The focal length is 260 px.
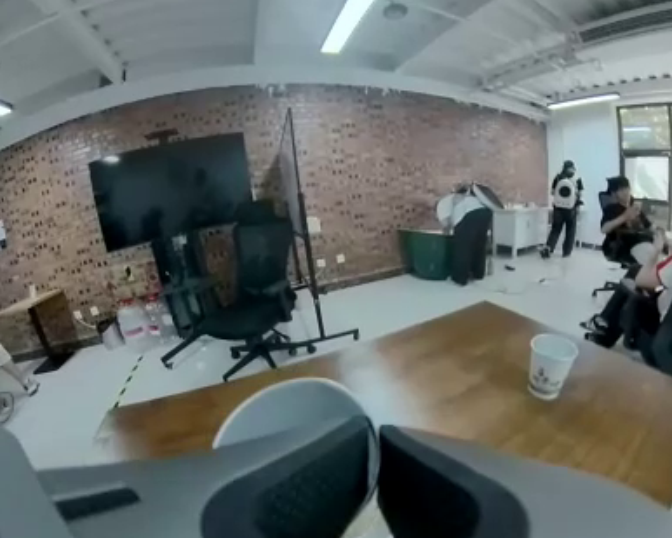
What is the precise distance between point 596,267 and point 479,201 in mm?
2084

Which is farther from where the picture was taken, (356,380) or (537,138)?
(537,138)

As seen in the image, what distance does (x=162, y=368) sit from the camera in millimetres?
1914

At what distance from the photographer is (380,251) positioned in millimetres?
3349

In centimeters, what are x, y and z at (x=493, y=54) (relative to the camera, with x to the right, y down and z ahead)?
(194.2, -283.2, 249.8)

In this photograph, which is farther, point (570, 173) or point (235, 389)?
point (570, 173)

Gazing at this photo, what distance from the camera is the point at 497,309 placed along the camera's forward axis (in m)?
0.646

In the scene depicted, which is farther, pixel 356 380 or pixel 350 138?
pixel 350 138

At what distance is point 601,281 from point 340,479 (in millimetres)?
3733

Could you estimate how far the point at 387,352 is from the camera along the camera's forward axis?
0.539 meters

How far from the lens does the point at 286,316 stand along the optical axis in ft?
5.395

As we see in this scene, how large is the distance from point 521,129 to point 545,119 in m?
0.870

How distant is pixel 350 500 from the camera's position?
7.2 cm

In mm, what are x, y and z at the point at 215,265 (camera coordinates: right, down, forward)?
(-1324, -44, 2788)

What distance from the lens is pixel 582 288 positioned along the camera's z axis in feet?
6.989

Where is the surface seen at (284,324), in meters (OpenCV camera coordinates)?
(-0.494, 0.526, 2.462)

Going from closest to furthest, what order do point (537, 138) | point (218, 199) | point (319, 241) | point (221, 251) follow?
point (218, 199), point (221, 251), point (319, 241), point (537, 138)

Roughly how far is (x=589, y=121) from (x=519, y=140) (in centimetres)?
134.0

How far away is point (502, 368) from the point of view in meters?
0.416

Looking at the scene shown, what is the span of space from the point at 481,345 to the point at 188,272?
8.345 feet

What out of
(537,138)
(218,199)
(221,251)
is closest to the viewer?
(218,199)

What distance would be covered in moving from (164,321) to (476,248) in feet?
11.162

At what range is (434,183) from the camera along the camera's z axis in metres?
3.379
